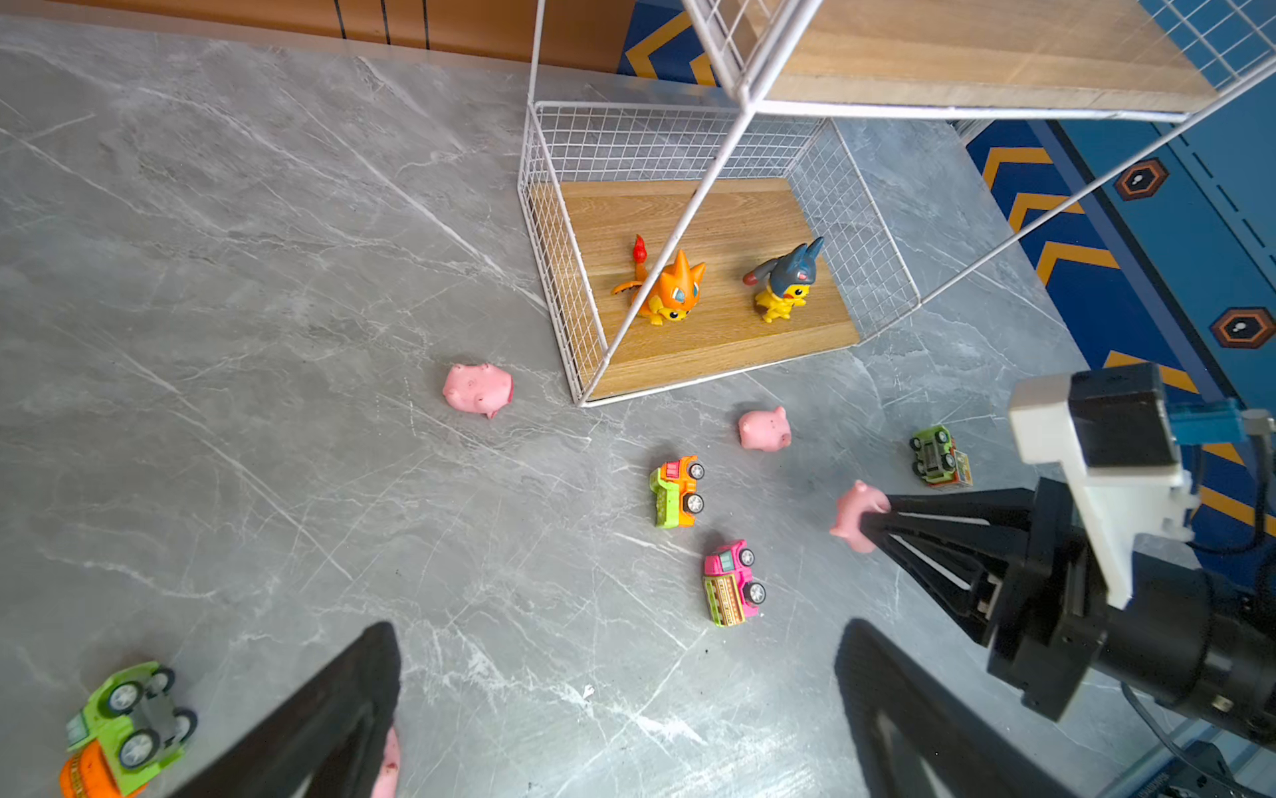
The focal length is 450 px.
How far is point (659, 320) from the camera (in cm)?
35.0
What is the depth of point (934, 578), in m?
0.255
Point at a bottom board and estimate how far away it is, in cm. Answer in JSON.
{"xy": [751, 223], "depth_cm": 45.2}
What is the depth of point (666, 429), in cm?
36.0
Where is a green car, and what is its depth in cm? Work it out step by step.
Position in the image: (130, 716)
Opposite edges: (99, 687), (170, 765)
Size in pixels = √((170 - 99)² + (765 - 687)²) = 105 px
Real size ≈ 4.5 cm
Distance from the camera = focal length · real size / size in pixels = 450 · 4.5 / 105 = 19.3 cm
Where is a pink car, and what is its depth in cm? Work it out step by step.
Position in the image: (733, 591)
Opposite edges: (706, 592), (752, 577)
Size in pixels = √((752 - 706)² + (592 - 577)²) = 48 px
Real size ≈ 3.3 cm
Distance from the camera = focal length · real size / size in pixels = 450 · 3.3 / 48 = 30.9 cm
